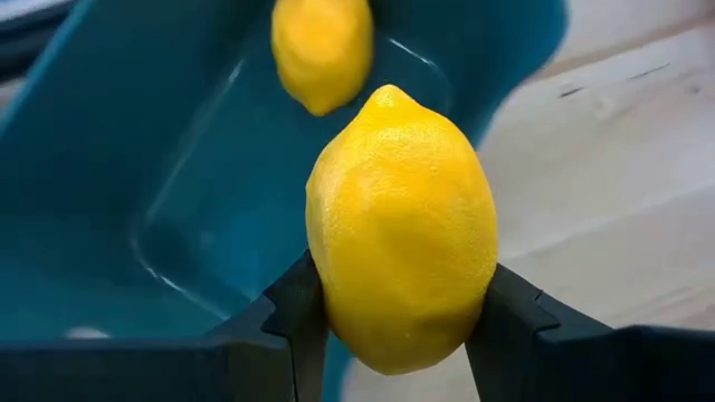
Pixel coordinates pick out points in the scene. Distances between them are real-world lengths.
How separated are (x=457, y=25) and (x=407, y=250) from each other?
0.444 ft

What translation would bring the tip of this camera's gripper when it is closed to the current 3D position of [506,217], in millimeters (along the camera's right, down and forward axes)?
(71, -12, 89)

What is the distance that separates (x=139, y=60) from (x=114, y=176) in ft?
0.181

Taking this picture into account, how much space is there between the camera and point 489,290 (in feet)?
0.259

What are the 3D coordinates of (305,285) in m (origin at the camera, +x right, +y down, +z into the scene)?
(-0.012, 0.018, 0.079)

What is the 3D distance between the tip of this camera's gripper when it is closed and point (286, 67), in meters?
0.103

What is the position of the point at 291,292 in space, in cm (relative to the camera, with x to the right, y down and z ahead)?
(-1.4, 1.8, 7.5)

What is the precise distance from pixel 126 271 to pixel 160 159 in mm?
59

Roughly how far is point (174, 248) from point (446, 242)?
166 mm

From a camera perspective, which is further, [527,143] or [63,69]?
[527,143]

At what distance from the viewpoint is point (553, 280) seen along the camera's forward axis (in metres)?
0.197

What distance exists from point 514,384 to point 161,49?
175 millimetres

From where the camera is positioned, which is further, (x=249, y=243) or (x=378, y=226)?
(x=249, y=243)

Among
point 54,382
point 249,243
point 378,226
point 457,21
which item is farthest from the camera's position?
point 249,243

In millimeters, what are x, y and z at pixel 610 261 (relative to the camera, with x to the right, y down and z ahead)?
(139, 32, 199)

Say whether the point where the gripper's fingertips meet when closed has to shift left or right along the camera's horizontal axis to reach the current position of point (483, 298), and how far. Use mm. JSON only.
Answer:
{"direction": "right", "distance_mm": 18}

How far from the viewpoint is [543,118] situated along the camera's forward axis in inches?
8.02

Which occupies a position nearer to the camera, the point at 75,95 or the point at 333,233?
the point at 333,233

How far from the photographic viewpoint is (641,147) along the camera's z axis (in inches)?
8.03

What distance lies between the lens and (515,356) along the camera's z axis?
2.72 inches

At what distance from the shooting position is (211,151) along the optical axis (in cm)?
19.6

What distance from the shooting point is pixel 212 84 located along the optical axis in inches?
7.52

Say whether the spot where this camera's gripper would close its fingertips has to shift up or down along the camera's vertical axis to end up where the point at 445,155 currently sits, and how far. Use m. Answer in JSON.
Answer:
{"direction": "up", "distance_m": 0.029}

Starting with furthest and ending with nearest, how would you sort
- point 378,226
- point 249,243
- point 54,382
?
point 249,243 > point 378,226 > point 54,382

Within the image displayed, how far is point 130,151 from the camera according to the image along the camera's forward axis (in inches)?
6.58

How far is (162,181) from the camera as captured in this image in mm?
191

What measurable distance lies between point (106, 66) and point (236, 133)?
0.068m
